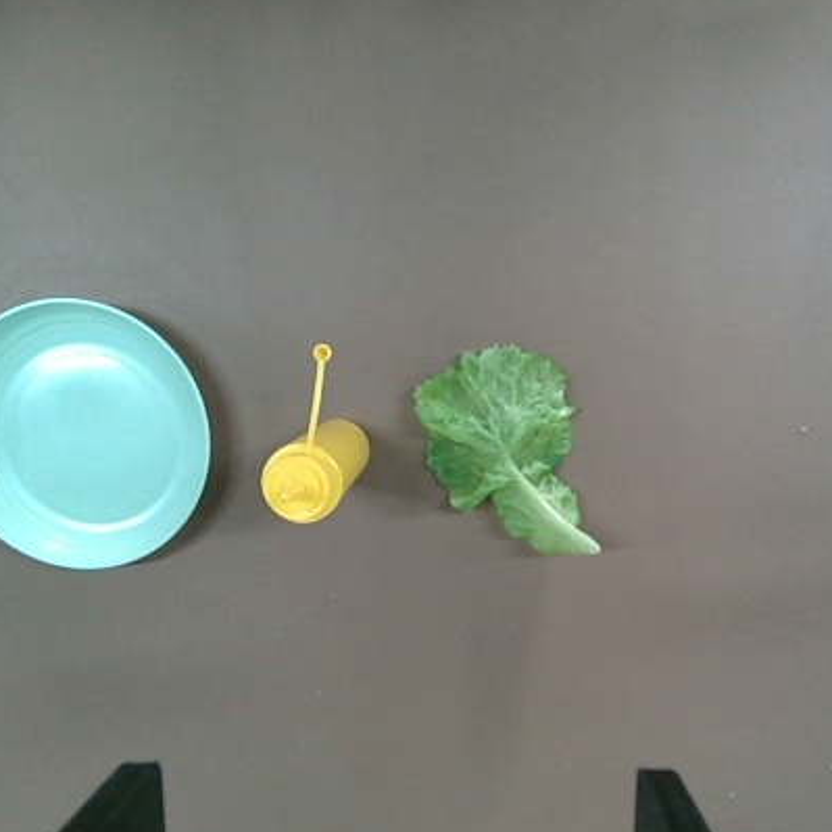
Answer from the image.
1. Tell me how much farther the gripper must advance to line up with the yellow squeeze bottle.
Around 0.305 meters.
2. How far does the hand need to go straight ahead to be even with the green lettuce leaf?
Around 0.436 meters.
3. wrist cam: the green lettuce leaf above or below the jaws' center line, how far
Up by 0.069 meters.
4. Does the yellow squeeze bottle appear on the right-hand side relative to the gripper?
No.
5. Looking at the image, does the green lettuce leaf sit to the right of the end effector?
Yes.
